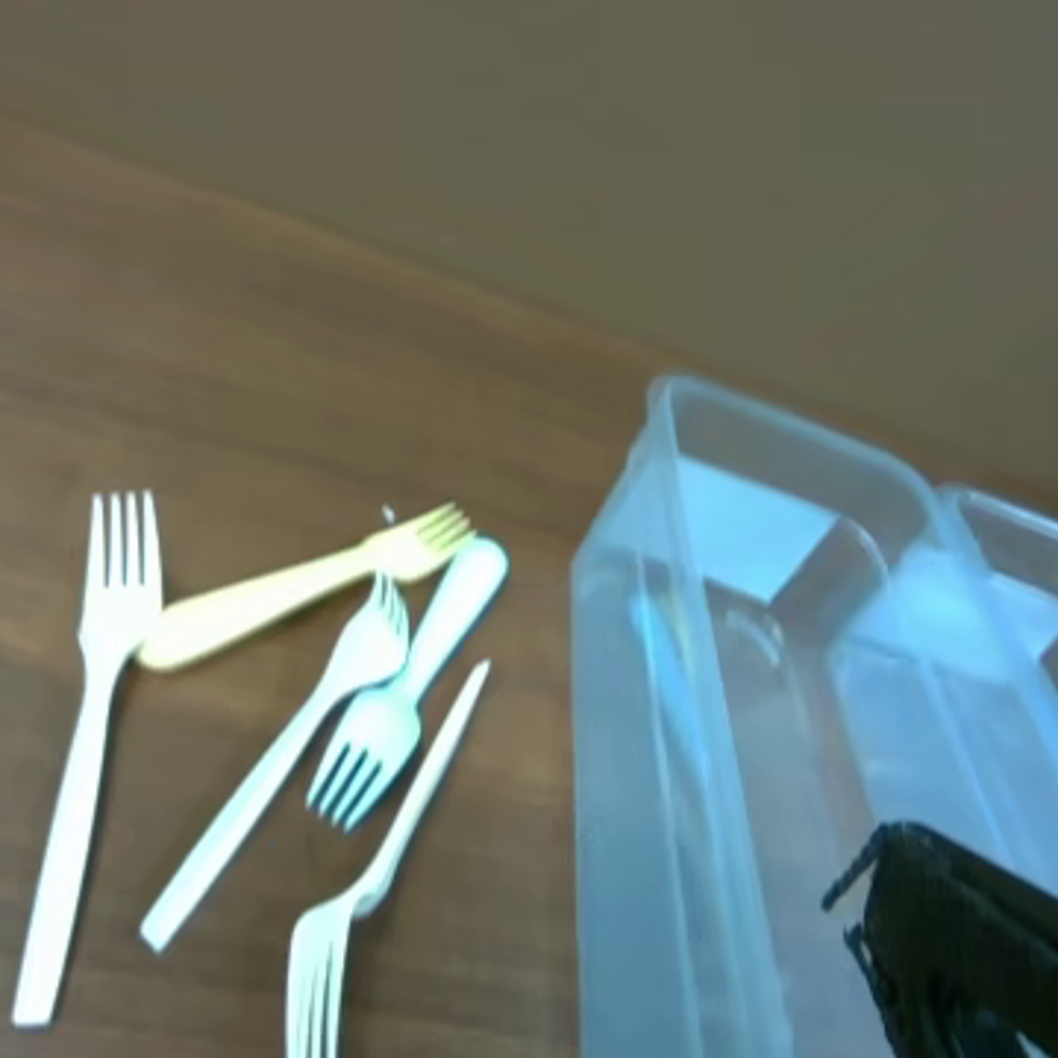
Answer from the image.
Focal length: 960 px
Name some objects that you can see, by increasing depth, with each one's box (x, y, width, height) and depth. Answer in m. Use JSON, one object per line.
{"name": "white plastic fork", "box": [285, 661, 206, 397], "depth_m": 0.268}
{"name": "white plastic fork", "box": [309, 538, 199, 294], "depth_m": 0.320}
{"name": "yellow plastic fork", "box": [138, 503, 335, 167], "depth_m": 0.323}
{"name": "white plastic fork", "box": [12, 491, 150, 538], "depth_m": 0.324}
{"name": "white plastic fork", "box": [141, 573, 268, 379], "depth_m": 0.347}

